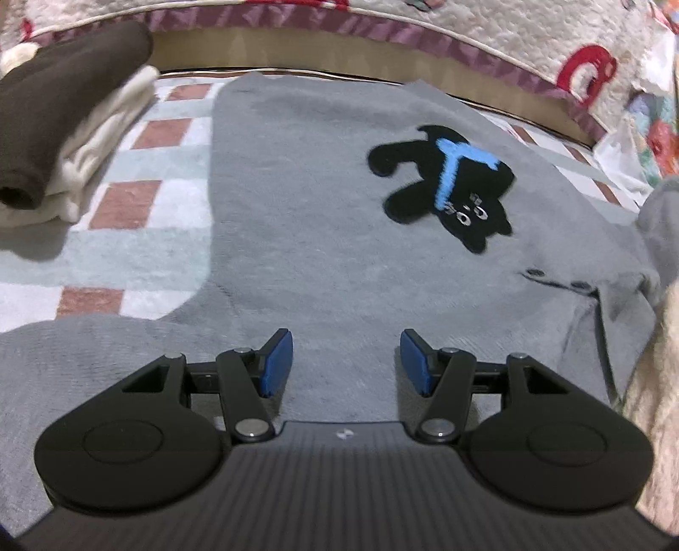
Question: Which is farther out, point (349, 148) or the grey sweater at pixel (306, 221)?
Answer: Point (349, 148)

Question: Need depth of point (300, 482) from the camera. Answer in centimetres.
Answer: Approximately 4.6 cm

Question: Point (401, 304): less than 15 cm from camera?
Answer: No

